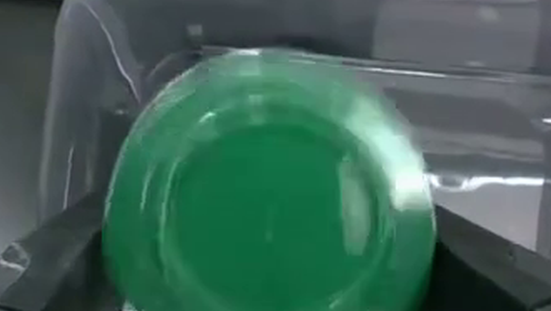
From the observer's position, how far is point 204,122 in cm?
7.3

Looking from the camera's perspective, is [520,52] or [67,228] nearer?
[67,228]

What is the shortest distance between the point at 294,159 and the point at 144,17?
0.164ft

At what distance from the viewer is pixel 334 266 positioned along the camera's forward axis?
76 millimetres

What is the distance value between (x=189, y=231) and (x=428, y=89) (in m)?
0.137

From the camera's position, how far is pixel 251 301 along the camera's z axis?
7.5 cm

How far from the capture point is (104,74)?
0.105 meters

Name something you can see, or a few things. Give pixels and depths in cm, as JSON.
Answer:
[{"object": "green-capped jar", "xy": [259, 216], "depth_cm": 7.4}]

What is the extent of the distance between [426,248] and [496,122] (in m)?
0.130

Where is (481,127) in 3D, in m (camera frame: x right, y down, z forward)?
(0.069, -0.010, 0.195)

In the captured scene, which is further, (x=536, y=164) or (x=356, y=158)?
(x=536, y=164)

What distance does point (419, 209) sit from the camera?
7.7 centimetres

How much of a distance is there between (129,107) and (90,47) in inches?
0.58

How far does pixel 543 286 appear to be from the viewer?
7.0cm

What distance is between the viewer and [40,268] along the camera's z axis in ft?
0.217

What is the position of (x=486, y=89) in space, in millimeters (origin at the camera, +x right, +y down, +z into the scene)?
(71, -23, 194)

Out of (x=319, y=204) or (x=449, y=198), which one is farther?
(x=449, y=198)

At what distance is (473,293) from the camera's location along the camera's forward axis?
0.074 meters
